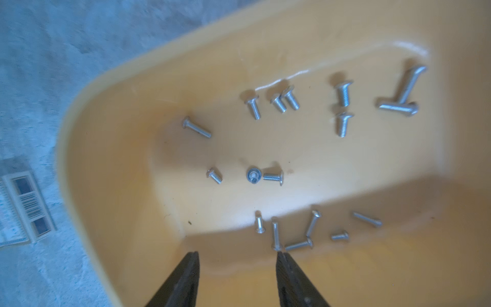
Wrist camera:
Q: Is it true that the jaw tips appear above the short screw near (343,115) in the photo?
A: no
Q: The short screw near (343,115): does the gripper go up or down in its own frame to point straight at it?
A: up
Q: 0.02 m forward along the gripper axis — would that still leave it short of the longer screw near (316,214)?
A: yes
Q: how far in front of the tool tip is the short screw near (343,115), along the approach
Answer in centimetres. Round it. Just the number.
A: 6
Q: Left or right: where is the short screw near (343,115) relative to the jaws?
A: right
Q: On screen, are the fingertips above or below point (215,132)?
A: below
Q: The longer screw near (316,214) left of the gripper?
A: no
